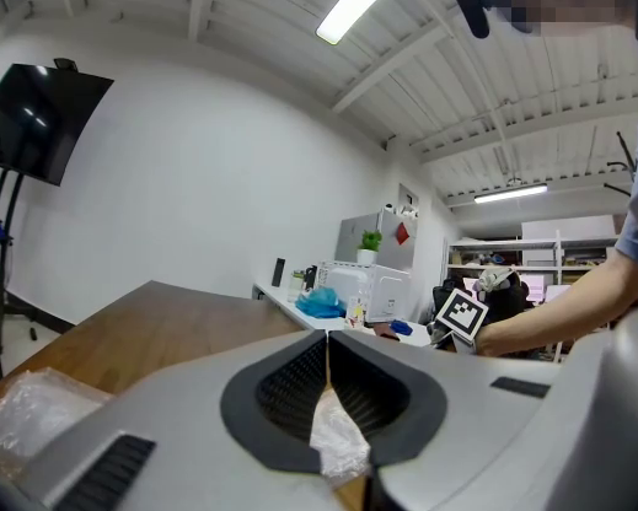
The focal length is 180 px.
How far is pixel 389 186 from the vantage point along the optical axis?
2.012m

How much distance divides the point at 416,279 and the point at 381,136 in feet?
6.364

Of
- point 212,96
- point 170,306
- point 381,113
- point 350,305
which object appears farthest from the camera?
point 381,113

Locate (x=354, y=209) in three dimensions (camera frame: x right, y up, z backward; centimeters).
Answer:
(36.7, 47.1, -183.5)

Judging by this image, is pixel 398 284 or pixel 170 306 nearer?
pixel 170 306

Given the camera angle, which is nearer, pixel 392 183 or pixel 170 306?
pixel 170 306

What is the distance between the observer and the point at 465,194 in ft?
9.120

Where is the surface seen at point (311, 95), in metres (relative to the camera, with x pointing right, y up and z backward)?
(-0.080, 1.639, -1.502)

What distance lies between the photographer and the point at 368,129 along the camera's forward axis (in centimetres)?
193.4

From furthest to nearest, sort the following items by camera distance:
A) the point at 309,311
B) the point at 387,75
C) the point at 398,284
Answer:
1. the point at 387,75
2. the point at 398,284
3. the point at 309,311

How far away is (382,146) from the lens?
82.07 inches

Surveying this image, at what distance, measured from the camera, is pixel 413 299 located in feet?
7.495

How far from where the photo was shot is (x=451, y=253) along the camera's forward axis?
2.976m

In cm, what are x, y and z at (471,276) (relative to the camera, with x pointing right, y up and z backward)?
(250.7, -40.2, -255.5)

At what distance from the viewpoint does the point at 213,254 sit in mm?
1185

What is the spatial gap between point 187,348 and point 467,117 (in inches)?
109.95

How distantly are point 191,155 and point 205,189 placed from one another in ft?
0.919

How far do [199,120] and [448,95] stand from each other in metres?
2.303

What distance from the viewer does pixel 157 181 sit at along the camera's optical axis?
94.5 centimetres

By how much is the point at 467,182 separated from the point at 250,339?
143.98 inches

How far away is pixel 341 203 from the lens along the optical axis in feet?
5.718

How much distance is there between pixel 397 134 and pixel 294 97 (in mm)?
1392

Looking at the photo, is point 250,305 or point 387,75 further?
point 387,75
